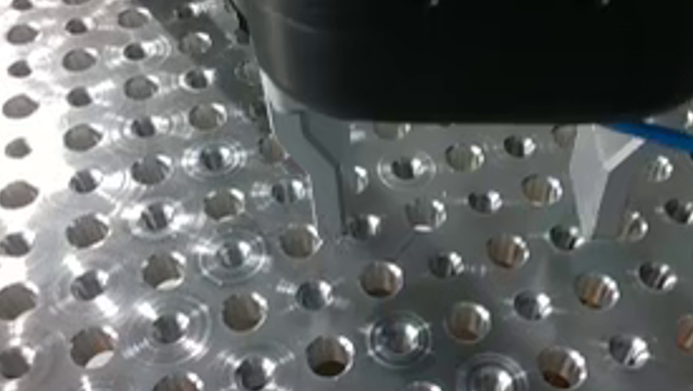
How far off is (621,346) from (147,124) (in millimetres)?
121

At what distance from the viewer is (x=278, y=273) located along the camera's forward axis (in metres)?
0.16

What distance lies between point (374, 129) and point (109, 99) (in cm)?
6.7

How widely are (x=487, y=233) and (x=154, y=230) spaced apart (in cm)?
7.2

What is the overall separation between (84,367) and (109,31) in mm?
100

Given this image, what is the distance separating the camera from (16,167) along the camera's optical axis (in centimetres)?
18.3

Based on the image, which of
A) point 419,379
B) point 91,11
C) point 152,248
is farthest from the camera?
point 91,11

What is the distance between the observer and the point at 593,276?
160 mm

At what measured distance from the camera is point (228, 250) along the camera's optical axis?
167 mm

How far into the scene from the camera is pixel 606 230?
0.528 feet

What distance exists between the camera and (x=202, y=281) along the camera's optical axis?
0.530 ft

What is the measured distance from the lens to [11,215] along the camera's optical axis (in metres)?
0.17

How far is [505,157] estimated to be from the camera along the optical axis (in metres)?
0.18

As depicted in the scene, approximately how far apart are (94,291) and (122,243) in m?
0.01

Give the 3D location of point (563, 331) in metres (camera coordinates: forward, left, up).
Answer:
(0.151, -0.043, -0.027)

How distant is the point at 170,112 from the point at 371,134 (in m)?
0.05

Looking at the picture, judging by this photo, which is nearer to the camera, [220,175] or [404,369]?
[404,369]

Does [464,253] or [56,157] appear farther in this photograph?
[56,157]

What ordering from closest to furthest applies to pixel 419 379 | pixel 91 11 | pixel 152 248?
pixel 419 379, pixel 152 248, pixel 91 11

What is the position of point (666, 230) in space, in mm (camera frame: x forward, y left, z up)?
(166, -71, -8)

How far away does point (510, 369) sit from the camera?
5.77 inches

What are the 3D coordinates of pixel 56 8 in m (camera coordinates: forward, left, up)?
(0.219, 0.080, 0.052)
